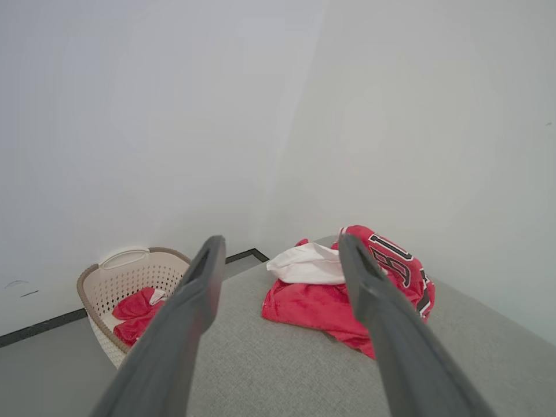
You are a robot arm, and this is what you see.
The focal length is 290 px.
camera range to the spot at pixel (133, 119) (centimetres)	52.9
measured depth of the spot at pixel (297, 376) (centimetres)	28.4
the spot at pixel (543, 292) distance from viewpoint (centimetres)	54.8
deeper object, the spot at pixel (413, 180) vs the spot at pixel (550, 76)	spot at pixel (413, 180)
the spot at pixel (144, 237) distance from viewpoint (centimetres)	67.0
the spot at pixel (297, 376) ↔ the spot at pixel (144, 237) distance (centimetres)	51.8
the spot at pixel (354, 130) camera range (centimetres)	72.6
